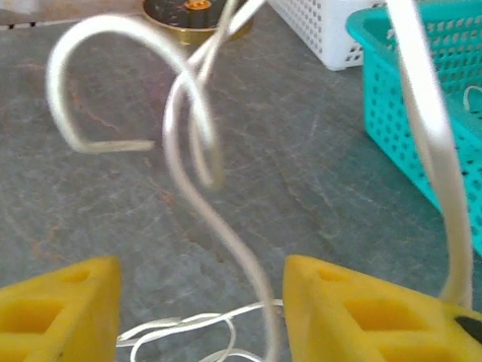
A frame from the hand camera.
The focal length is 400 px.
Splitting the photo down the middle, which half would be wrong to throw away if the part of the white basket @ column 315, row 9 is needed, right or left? right
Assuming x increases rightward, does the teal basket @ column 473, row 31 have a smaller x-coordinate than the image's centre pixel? no
